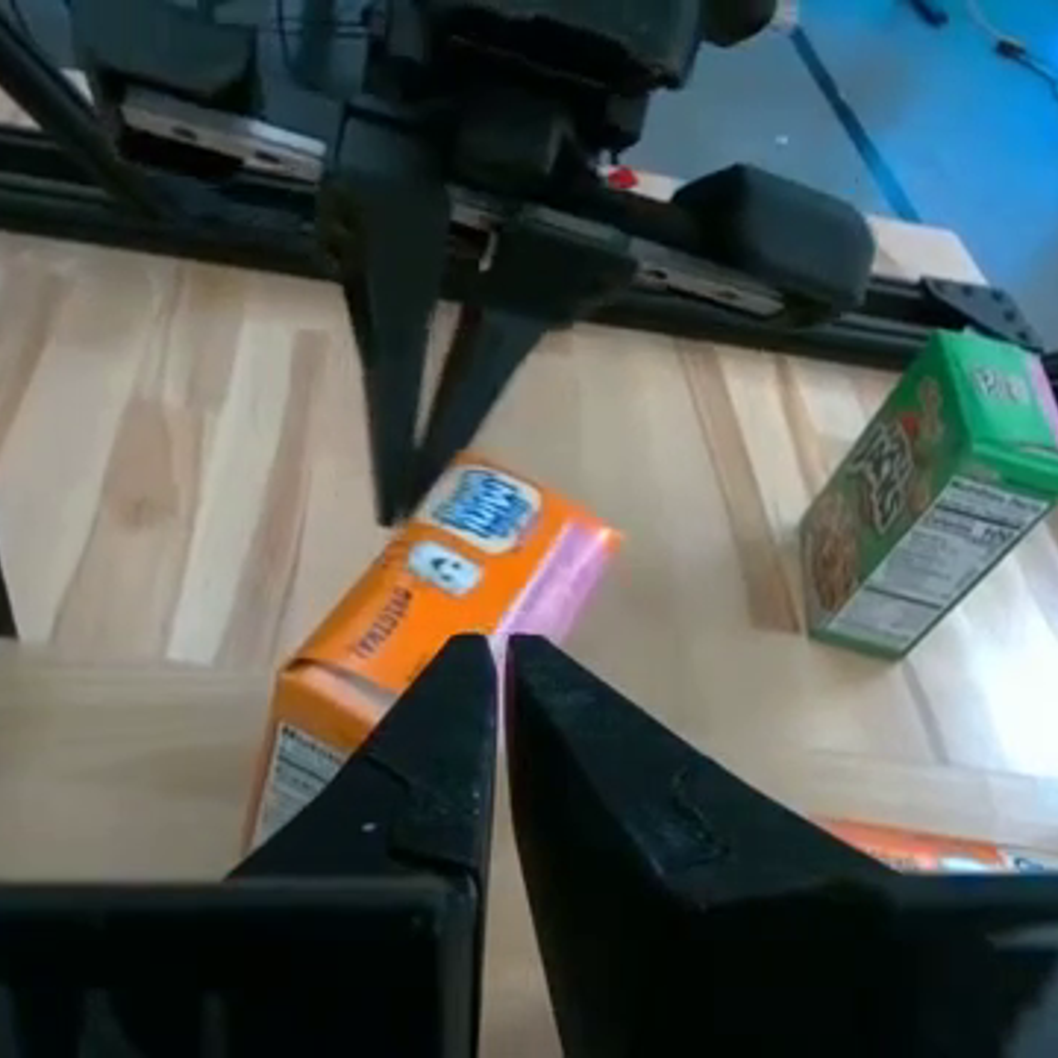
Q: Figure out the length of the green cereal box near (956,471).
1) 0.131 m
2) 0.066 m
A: 1
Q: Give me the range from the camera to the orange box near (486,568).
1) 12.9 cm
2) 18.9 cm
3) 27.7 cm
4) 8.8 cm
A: 2
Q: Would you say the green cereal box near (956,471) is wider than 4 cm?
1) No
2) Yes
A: 2
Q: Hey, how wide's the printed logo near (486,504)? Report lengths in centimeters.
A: 2.1 cm.
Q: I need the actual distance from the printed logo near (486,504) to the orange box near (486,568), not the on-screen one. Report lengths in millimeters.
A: 17 mm.
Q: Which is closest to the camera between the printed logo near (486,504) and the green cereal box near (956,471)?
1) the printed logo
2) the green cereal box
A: 1
